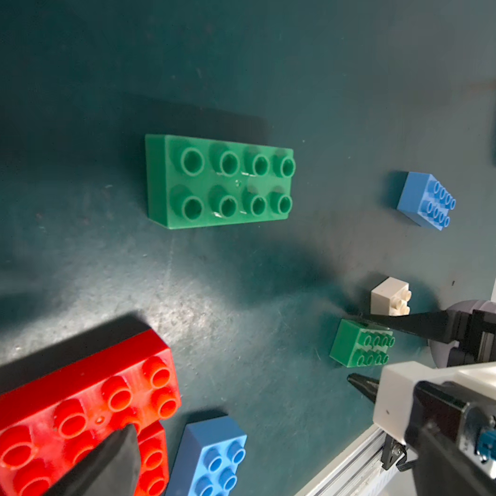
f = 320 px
Measured along the approach axis, the fingertips are short of the white brick by 7 inches.
Lining my fingers up with the white brick takes a sideways move of 4 inches to the right.
